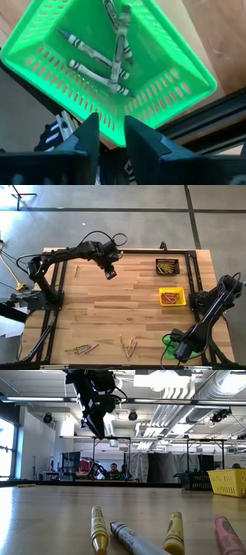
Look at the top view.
<question>What's the left/right, up/down, in/out move that gets the jaws onto the green tray seen at (x=107, y=77)? Use a full sentence.</question>
<answer>The displacement from the fingertips to the green tray seen at (x=107, y=77) in the end-effector frame is 0.2 cm left, 0.3 cm up and 9.6 cm forward.</answer>
